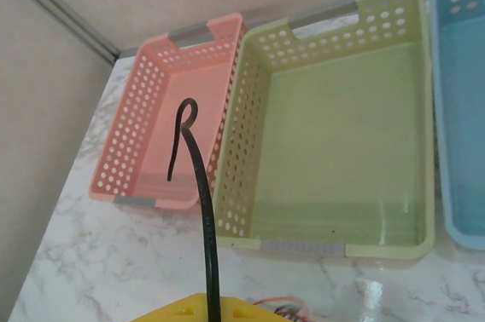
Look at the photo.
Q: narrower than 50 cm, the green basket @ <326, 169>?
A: Yes.
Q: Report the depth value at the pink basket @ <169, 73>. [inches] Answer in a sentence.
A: From the viewpoint of this photo, the pink basket @ <169, 73> is 24.8 in away.
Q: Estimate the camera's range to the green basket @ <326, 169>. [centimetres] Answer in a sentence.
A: From where the picture was taken, the green basket @ <326, 169> is about 40.7 cm away.
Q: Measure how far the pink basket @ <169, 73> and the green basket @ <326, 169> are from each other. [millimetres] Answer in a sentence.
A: Measured point to point, the pink basket @ <169, 73> and the green basket @ <326, 169> are 367 mm apart.
